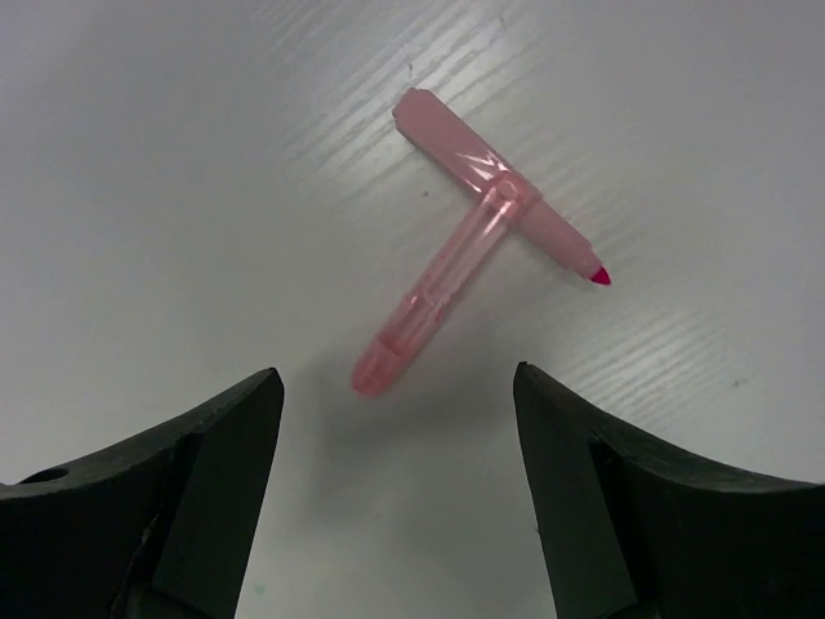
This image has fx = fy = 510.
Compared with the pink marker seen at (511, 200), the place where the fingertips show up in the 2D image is lower.
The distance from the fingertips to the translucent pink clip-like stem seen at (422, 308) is 3.1 cm.
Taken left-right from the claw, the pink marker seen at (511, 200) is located 3.5 cm right.
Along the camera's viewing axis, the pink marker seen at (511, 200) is 15.5 cm out.
